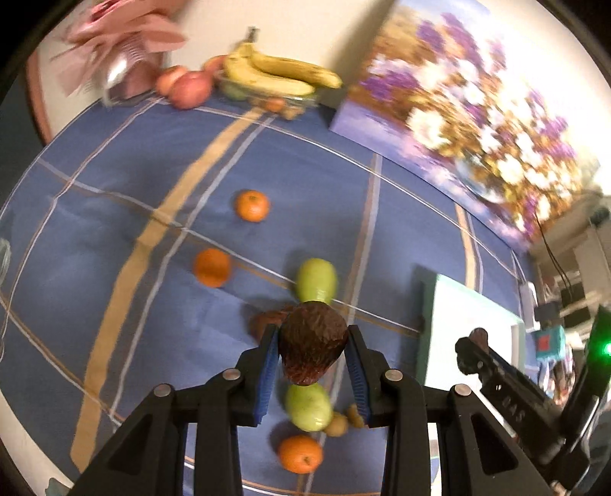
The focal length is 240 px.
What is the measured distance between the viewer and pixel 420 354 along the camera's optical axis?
0.787 ft

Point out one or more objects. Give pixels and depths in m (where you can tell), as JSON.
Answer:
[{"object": "dark wrinkled avocado", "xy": [311, 352], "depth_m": 0.099}, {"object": "pink wrapped bouquet", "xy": [123, 46]}]

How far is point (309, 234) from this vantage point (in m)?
0.266

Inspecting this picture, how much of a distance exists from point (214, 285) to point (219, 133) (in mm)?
239

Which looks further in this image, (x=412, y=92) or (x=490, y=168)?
(x=490, y=168)

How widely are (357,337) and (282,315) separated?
0.365ft

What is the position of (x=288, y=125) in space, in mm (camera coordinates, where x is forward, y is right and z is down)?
(339, -33, -239)

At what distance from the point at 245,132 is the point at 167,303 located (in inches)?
10.50

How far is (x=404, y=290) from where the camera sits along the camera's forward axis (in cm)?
27.9

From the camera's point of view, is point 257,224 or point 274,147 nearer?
point 257,224

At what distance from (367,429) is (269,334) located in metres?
0.189

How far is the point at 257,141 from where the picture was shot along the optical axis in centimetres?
30.1

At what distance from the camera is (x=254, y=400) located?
2.55 inches

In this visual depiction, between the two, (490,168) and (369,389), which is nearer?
(369,389)

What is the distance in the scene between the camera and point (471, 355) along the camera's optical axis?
145mm

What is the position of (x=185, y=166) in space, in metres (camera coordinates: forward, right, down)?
(0.250, -0.158, -0.131)

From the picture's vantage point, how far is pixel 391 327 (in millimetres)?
254

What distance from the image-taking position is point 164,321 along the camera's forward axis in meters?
0.184
